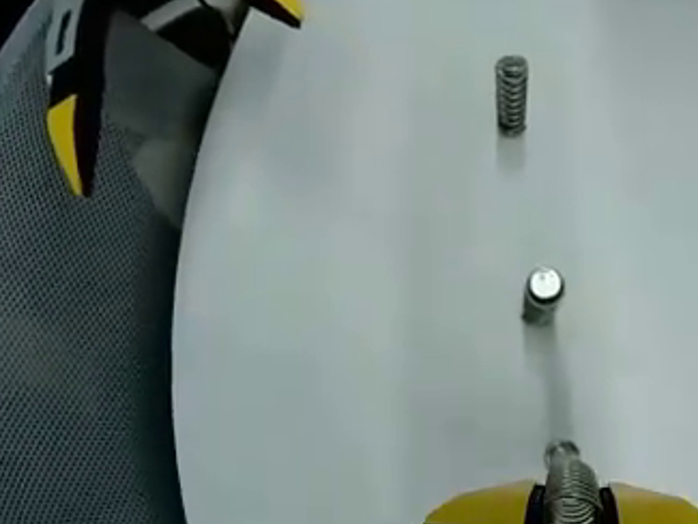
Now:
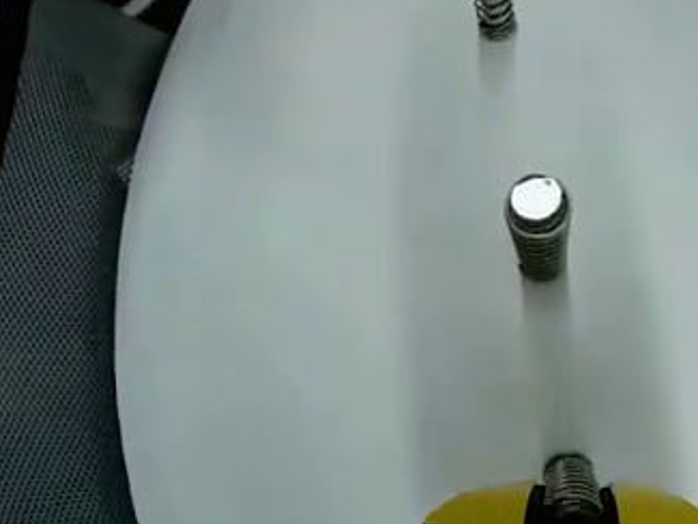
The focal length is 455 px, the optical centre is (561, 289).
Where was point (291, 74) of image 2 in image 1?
[341, 139]
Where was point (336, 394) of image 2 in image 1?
[381, 398]
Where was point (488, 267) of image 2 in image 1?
[499, 314]
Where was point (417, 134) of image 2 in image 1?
[449, 208]
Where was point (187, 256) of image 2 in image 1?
[249, 282]
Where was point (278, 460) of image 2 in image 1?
[329, 447]
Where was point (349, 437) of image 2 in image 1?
[390, 430]
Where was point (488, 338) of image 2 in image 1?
[497, 363]
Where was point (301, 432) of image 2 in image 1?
[351, 426]
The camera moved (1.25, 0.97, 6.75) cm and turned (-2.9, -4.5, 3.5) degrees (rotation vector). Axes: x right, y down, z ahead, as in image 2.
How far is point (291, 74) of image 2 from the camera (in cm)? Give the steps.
In image 1: (341, 139)
Lens distortion: too large to triangulate
Depth by eye ≈ 16.8 cm
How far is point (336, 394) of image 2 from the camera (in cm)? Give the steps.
In image 1: (381, 398)
Lens distortion: too large to triangulate
Depth by eye ≈ 14.4 cm
